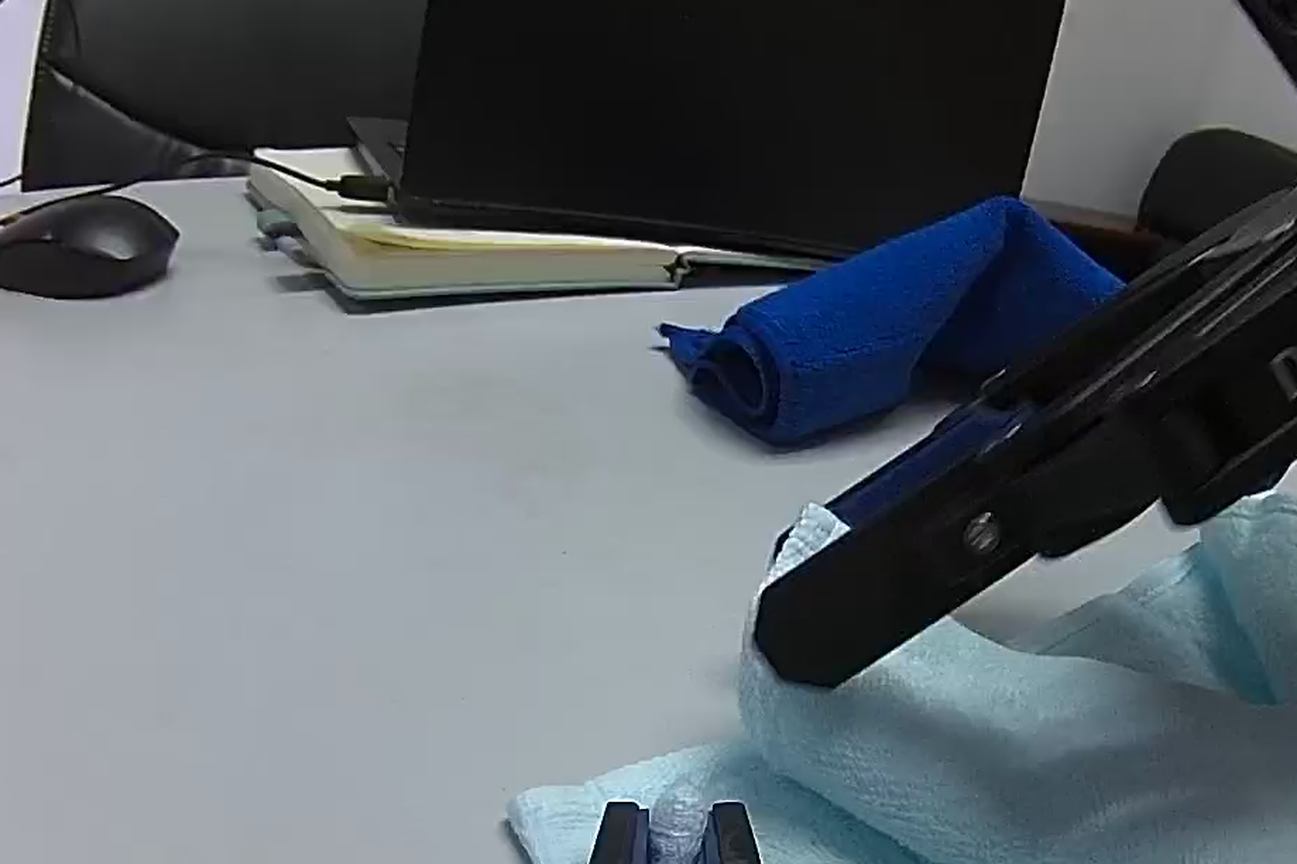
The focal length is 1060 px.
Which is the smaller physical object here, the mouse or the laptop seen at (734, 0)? The mouse.
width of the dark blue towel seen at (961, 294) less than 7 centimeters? Yes.
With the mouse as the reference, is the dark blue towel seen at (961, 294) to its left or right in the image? Right.
